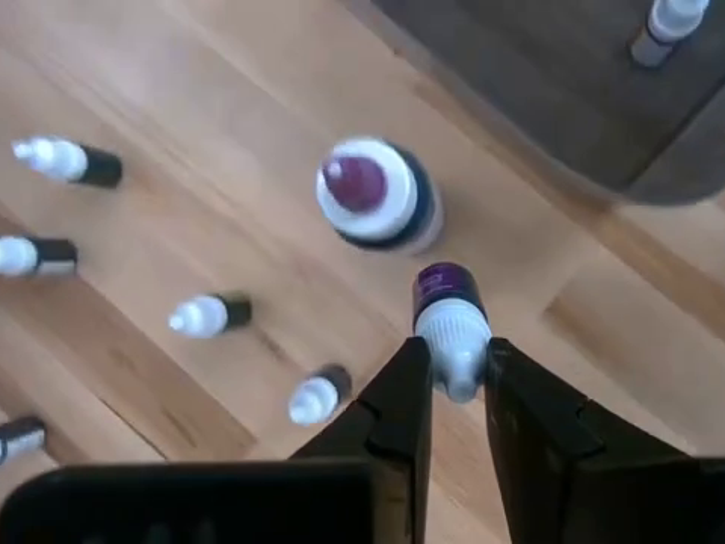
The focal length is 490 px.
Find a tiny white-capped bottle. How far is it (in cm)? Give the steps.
Location: (8, 256)
Edge pixels: (18, 236), (18, 275)
Span in the image = 275 − 236 = 39 px
True span ≈ 1.8 cm
Distance = focal length × true span ÷ span in the image = 490 × 1.8 ÷ 39 = 22.6 cm
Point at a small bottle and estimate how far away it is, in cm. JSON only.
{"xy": [452, 325], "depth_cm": 10.7}
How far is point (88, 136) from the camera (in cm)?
25.0
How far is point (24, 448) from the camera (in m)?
0.247
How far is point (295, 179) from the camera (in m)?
0.235
